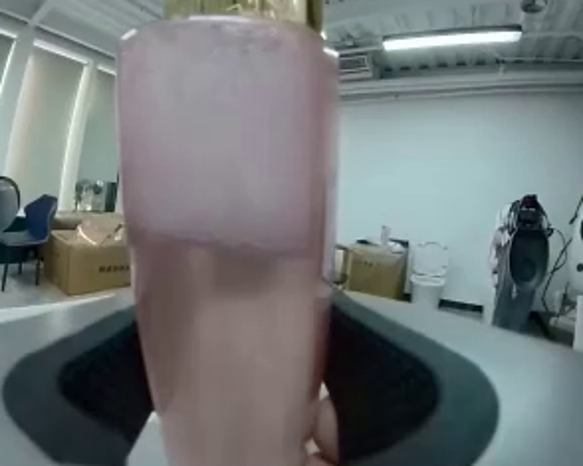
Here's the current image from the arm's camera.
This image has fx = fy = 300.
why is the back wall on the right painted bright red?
it isn't, it's white
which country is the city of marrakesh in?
marrakesh is in morocco.
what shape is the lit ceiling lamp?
long and narrow, like a bar
How far back from the lens is the spot at <474, 58>? A rough figure will do.
2.9 meters.
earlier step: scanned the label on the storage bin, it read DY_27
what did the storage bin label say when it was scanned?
DY_27
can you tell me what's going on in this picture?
a pink bottle with a gold top is right in front of the camera, with a white-walled room holding cardboard boxes and a blue chair behind it.
